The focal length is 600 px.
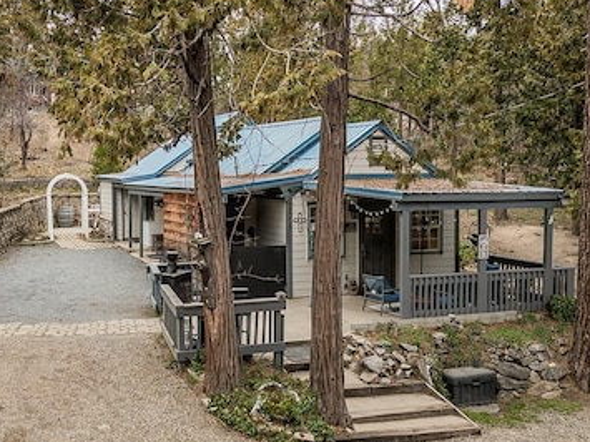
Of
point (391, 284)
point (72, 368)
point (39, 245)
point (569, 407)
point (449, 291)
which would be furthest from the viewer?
point (39, 245)

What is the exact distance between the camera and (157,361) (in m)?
8.65

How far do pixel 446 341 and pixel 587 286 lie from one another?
229cm

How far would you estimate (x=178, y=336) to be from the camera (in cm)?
835

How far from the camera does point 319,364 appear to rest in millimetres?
7259

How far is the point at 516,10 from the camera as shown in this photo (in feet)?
26.6

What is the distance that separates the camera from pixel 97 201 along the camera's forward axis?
27797mm

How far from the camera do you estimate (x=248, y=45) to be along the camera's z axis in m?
6.48

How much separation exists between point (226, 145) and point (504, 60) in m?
12.6

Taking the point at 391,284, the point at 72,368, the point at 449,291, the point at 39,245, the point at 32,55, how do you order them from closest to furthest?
the point at 32,55 < the point at 72,368 < the point at 449,291 < the point at 391,284 < the point at 39,245

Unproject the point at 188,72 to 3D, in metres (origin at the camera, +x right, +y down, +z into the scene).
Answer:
(-1.22, -1.70, 6.72)

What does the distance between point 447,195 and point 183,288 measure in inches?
200

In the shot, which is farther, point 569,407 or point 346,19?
point 569,407

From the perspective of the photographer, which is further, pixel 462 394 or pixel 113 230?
pixel 113 230

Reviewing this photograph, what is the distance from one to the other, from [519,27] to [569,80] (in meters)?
9.64

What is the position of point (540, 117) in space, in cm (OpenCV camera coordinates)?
(686, -296, 1814)

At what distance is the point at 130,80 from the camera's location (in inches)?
222

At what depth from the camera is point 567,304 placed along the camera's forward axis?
12461 millimetres

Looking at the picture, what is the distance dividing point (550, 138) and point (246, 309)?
1334 cm

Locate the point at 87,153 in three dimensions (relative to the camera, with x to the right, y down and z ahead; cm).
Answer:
(-1425, -462, 3949)

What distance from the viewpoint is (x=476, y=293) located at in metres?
12.0

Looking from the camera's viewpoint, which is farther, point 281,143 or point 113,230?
point 113,230

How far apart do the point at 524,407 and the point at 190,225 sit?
9082 millimetres
